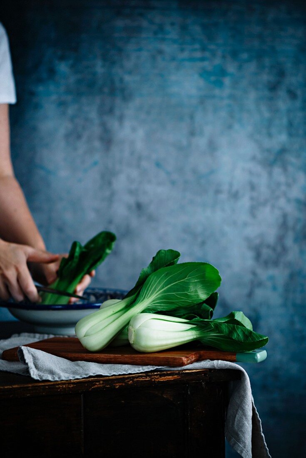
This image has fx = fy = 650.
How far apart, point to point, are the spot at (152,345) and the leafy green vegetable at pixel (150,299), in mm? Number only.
85
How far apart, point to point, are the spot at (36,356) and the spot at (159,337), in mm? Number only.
178
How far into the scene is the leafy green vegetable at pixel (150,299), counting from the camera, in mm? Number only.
993
